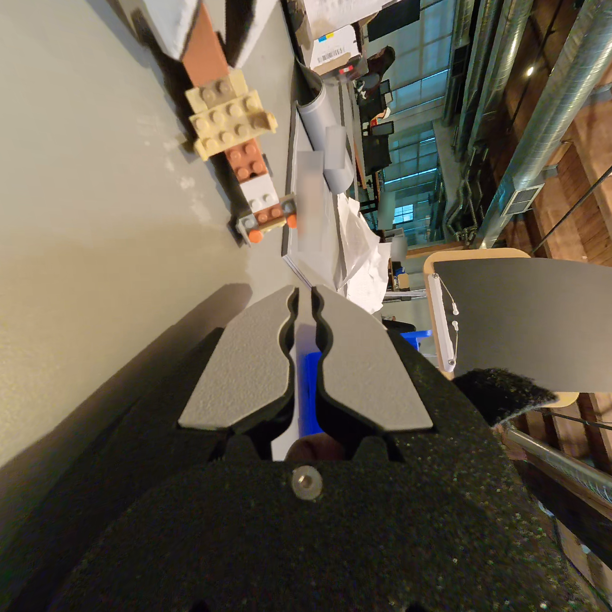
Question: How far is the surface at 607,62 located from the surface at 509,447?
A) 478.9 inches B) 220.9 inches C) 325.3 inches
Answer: B)

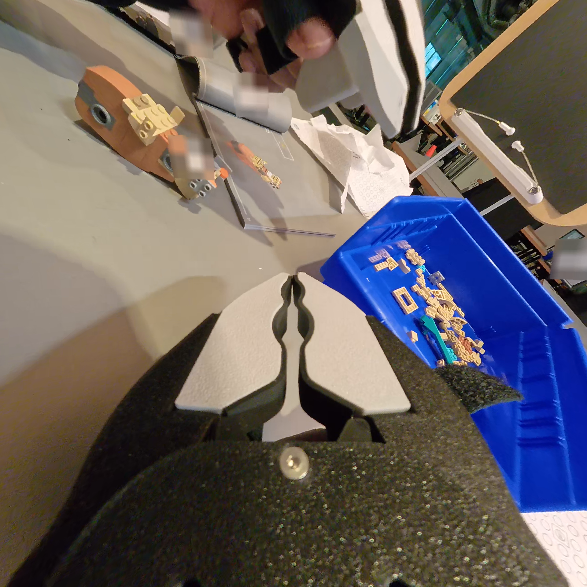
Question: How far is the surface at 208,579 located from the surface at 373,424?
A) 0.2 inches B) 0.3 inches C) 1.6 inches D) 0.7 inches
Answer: C)

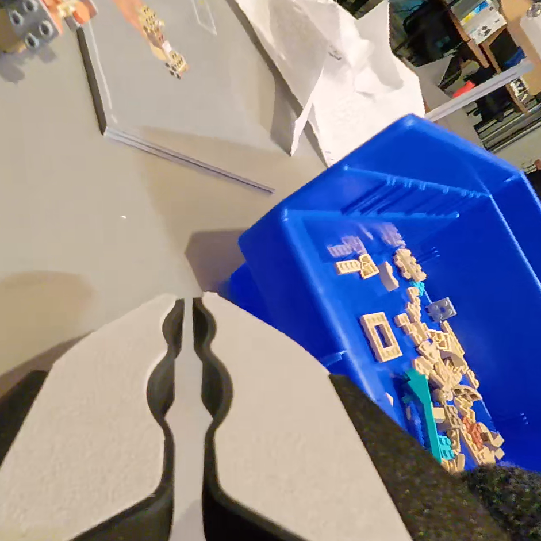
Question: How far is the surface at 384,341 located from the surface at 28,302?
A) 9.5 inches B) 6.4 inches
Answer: A)

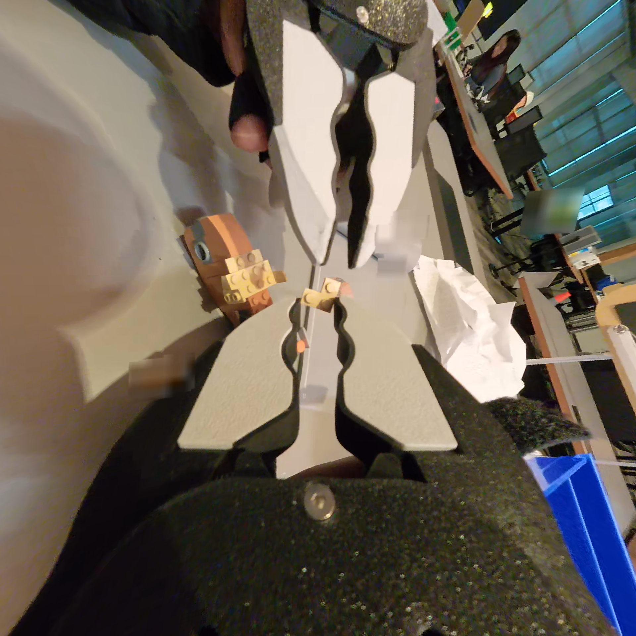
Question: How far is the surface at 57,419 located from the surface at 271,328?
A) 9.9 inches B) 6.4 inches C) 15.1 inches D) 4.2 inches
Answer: D)

